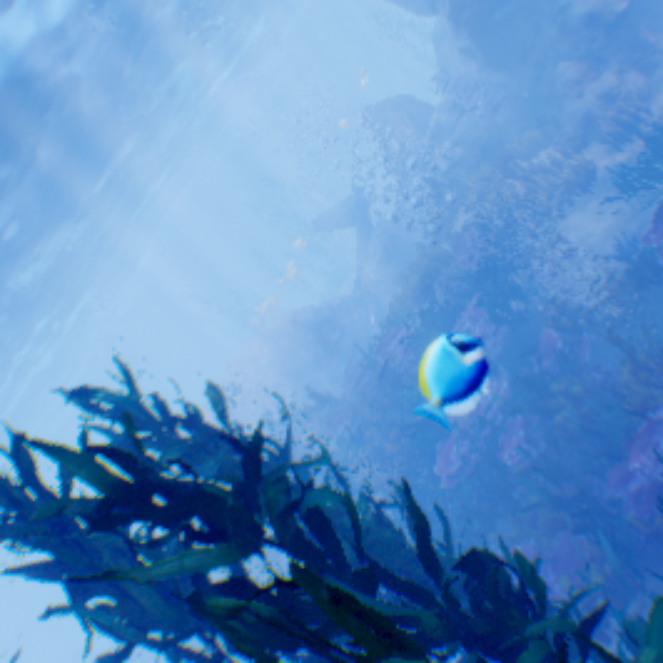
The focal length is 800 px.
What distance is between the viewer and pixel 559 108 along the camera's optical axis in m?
20.4

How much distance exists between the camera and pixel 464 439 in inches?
599

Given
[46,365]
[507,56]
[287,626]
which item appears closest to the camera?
[287,626]

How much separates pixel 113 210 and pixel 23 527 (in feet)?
115

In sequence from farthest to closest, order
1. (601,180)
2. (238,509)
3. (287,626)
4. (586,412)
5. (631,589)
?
(601,180)
(586,412)
(631,589)
(238,509)
(287,626)

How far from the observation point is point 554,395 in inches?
534

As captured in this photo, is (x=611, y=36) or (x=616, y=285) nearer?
(x=616, y=285)

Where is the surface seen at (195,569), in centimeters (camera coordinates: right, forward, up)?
(-57, 381, -100)

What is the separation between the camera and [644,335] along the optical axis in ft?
39.4

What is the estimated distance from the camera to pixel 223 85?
46059 mm

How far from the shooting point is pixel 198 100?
41510 millimetres

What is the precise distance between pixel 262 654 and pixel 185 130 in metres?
43.5

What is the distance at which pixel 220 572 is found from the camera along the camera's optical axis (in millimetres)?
23340

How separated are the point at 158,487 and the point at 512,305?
44.2ft

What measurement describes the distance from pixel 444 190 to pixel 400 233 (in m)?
5.05

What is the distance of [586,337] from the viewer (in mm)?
14162

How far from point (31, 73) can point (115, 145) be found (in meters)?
12.4

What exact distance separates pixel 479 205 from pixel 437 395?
1783 cm

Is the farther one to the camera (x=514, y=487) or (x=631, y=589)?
(x=514, y=487)

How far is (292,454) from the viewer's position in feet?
66.0

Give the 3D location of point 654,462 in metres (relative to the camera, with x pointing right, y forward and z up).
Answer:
(4.05, 10.11, -1.55)

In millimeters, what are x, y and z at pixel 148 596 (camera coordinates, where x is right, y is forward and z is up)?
(-1143, 5636, -1630)
